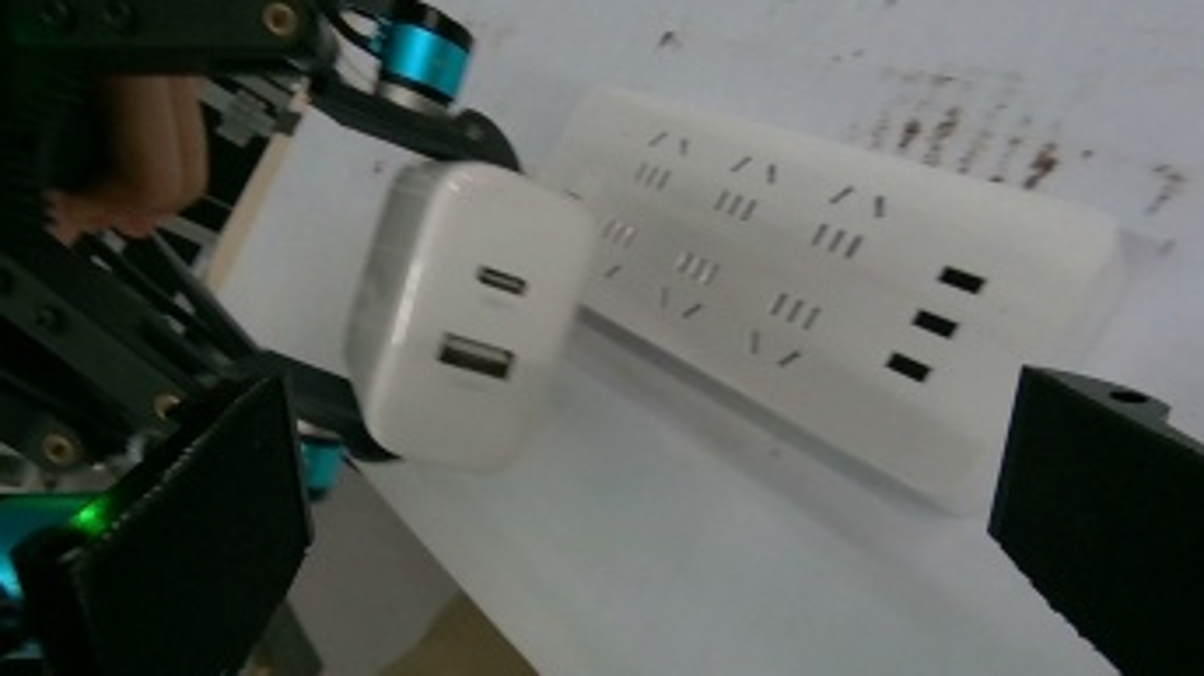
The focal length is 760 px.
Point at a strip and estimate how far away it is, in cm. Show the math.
Pixel: (862, 278)
Opposite edges: (749, 402), (876, 156)
Apparent span = √((876 − 749)² + (402 − 156)²) = 277 px
True span ≈ 8.6 cm
Depth = focal length × true span ÷ apparent span = 760 × 8.6 ÷ 277 = 23.6 cm
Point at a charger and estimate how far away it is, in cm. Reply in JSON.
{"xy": [467, 316], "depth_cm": 13.8}
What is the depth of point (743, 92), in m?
0.31
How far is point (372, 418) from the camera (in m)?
0.14
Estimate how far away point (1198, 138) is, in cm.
20.7
